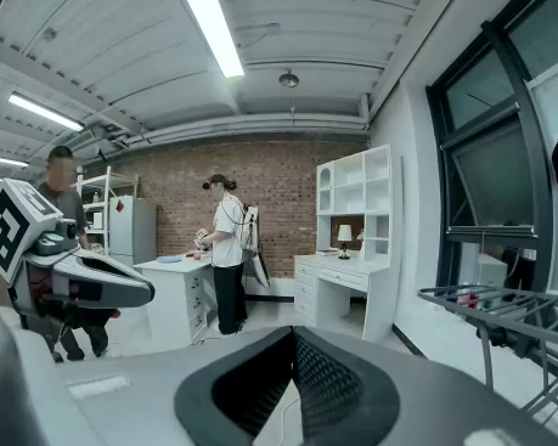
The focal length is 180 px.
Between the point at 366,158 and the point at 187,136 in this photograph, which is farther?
the point at 187,136

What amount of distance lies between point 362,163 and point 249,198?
1573mm

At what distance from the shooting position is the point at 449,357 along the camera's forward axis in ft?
2.461

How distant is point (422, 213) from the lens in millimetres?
1341

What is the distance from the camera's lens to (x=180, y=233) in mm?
2784

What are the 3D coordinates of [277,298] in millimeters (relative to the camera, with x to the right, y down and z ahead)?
(-27, 1080, 2532)

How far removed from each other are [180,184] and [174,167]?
327 mm

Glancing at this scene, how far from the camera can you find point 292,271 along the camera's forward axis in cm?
256.3

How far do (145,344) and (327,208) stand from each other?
242.5 centimetres

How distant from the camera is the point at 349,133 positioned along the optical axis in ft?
7.999

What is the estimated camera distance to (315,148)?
2.541m

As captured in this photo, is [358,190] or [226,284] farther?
[358,190]

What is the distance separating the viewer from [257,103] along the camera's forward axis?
243.0cm

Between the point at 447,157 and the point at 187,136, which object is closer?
the point at 447,157

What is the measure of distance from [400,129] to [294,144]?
4.669 feet

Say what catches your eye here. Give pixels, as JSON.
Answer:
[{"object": "rack", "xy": [540, 322]}]

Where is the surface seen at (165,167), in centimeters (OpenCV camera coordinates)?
(-188.8, -94.7, 282.8)

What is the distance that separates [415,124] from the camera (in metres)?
1.354
